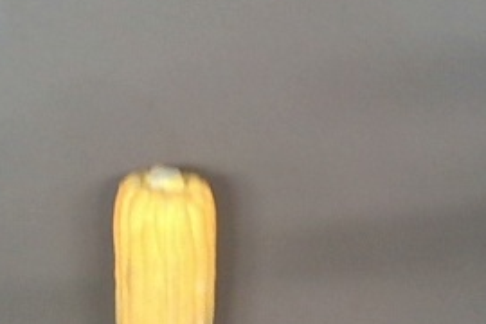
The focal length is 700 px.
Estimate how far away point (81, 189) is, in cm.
36.8
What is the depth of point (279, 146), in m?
0.363
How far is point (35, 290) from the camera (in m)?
0.385
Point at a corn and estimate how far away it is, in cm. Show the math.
Pixel: (162, 308)
Opposite edges: (116, 311), (215, 311)
Apparent size = 215 - 116 = 99 px
Real size ~ 5.0 cm
Depth = focal length * real size / apparent size = 700 * 5.0 / 99 = 35.4 cm
